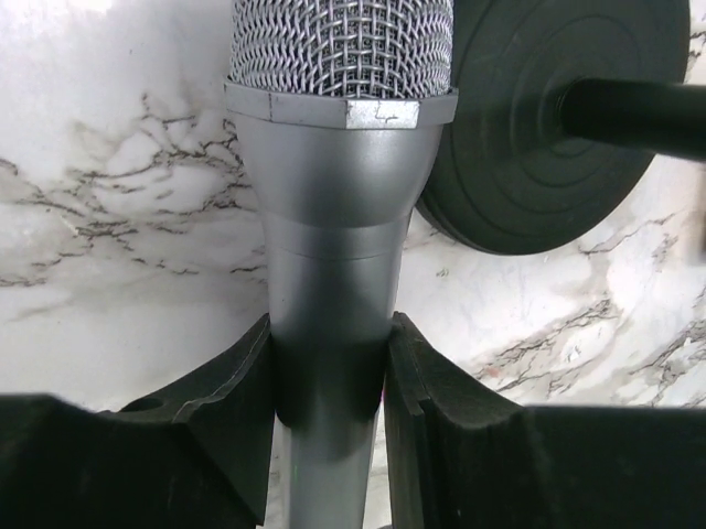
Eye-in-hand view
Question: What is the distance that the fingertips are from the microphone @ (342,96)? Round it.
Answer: I estimate 9 centimeters.

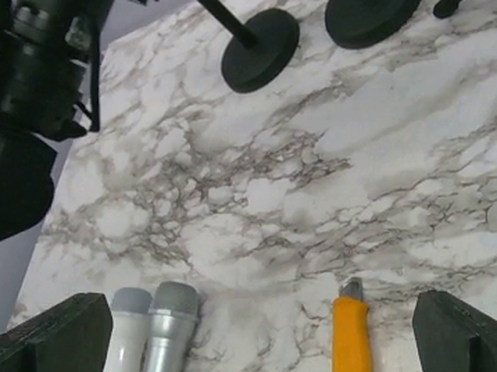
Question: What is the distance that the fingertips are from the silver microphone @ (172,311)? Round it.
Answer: I estimate 37 centimeters.

